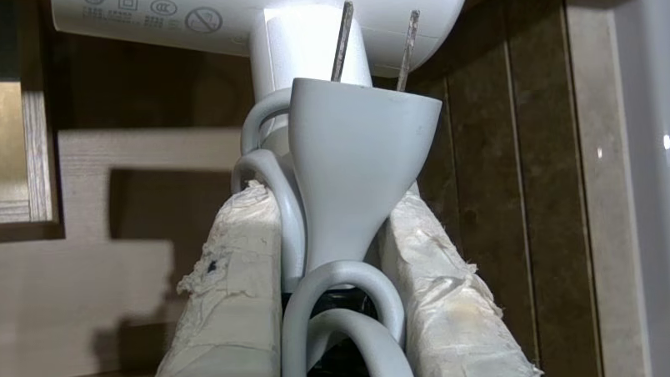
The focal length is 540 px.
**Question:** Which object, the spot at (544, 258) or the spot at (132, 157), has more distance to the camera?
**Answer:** the spot at (132, 157)

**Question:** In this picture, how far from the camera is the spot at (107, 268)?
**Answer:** about 0.493 m

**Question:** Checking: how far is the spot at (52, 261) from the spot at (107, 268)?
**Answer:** about 0.049 m

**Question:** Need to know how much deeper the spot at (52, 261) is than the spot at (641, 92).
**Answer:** about 0.102 m

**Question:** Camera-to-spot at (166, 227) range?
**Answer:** about 0.523 m

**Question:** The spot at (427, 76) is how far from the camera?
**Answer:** about 0.520 m

